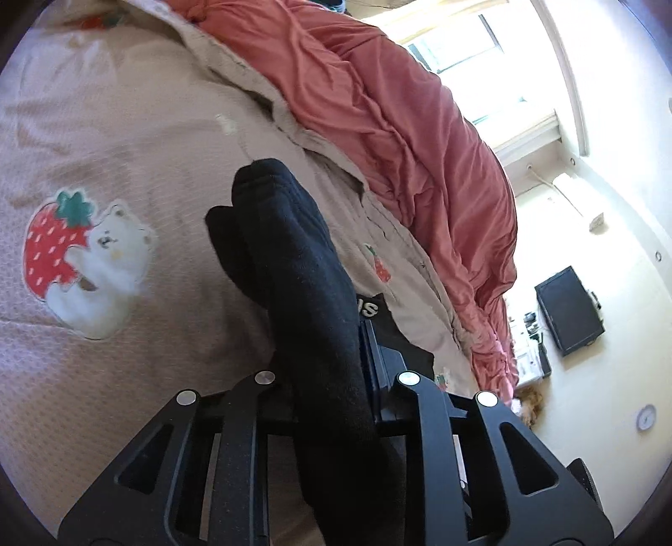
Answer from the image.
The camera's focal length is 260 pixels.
Please compare the salmon-red duvet near [399, 126] and the spot at [322, 455] and say which is nearer to the camera.
Answer: Closer: the spot at [322, 455]
Tell me the depth offset from the beige bedspread near [126, 378] to the spot at [516, 118]. (Unit: cm) A rough figure will do.
Answer: Depth difference is 224 centimetres.
For my depth test, please say which of the spot at [491, 366] and the spot at [293, 290] is the farther object.
Answer: The spot at [491, 366], I'd say.
Guess how far the spot at [209, 100] is from the lens. (Unit: cm) A rough figure will do.
Answer: Roughly 23 centimetres from the viewpoint.
i need the depth for the spot at [178, 387]
(Unit: cm) A rough figure will do.
Answer: It's about 12 centimetres away.
Measure the straight-line distance from the salmon-red duvet near [399, 126] to the beige bedspread near [126, 378]. (Unit: cm) A rough figure will do.
Answer: Around 57 centimetres, point to point.
I'm wondering how far the spot at [322, 455] is from the spot at [293, 290]. (Unit: cm) A rough figure will do.
Answer: Straight line: 6 centimetres.
Tell me the distance between the spot at [189, 306] and the spot at [491, 366]. (Unit: cm) A rough figure will do.
Answer: Approximately 105 centimetres.
